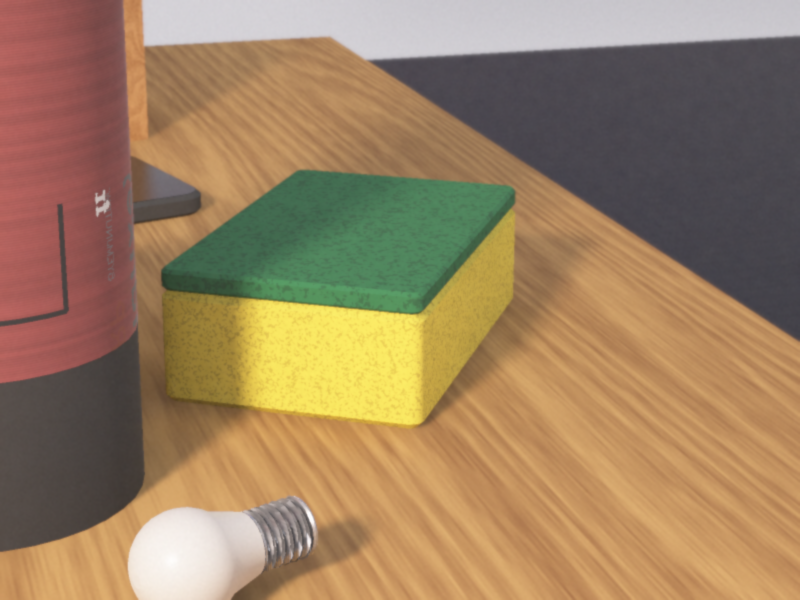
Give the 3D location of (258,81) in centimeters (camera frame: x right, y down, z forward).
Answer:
(-7.1, -10.9, 87.7)

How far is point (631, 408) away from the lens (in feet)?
1.55

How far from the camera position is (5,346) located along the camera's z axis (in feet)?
1.24

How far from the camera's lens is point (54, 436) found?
38.9 centimetres

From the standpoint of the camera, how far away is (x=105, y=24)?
1.241 ft

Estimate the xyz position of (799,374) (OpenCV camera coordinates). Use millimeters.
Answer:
(113, 21, 497)

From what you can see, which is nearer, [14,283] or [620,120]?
[14,283]

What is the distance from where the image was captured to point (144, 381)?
49.0cm

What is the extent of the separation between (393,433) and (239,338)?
1.88 inches

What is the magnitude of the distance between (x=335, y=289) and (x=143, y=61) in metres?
0.33

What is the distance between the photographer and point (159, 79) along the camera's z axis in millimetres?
881

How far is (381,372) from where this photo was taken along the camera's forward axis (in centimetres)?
45.4

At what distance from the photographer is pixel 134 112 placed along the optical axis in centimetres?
75.3

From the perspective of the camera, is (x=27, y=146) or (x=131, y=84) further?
(x=131, y=84)

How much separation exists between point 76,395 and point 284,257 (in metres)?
0.10

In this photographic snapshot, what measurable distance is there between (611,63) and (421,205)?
15.865 feet

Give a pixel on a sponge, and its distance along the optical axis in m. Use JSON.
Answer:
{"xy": [340, 297], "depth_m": 0.450}

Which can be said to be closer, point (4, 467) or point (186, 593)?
point (186, 593)
